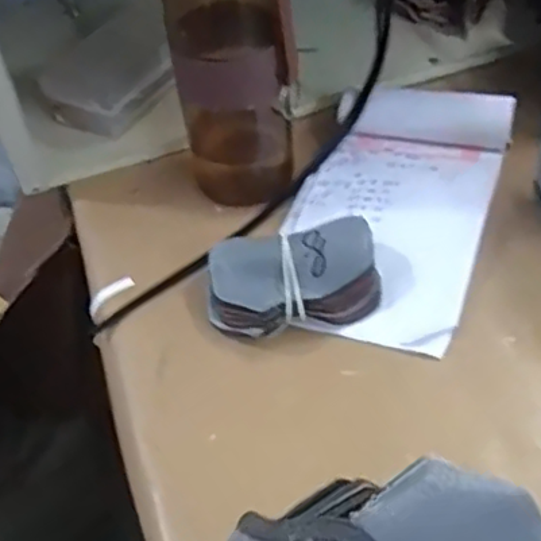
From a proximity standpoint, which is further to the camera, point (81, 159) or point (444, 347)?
point (81, 159)

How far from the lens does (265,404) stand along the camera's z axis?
0.476m

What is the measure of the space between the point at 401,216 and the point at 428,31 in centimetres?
23.0

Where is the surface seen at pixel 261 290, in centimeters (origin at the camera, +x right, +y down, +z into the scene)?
(-0.6, 1.4, 48.8)

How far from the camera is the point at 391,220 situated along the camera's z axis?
1.783 ft

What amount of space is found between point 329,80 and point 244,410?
35.1 cm

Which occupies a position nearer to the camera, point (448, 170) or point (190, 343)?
point (190, 343)

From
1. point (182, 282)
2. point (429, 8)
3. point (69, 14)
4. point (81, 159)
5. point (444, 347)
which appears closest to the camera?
point (444, 347)

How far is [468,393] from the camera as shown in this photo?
45.6 cm

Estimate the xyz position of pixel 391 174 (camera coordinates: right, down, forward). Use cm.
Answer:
(9.0, -6.9, 56.7)

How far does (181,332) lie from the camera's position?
1.639 feet

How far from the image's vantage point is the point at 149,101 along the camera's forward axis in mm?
665

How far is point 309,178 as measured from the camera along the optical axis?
0.583 metres

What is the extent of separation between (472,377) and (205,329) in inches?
6.89

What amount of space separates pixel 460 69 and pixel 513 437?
360mm

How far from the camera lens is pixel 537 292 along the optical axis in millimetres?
502

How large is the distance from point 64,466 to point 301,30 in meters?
0.587

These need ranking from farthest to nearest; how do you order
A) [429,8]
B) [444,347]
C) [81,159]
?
[429,8] > [81,159] > [444,347]

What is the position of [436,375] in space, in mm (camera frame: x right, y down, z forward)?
(104, 66, 466)

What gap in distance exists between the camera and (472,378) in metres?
0.462

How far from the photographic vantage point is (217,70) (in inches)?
20.95

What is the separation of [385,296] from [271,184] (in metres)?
0.143

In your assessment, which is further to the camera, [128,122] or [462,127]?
[128,122]
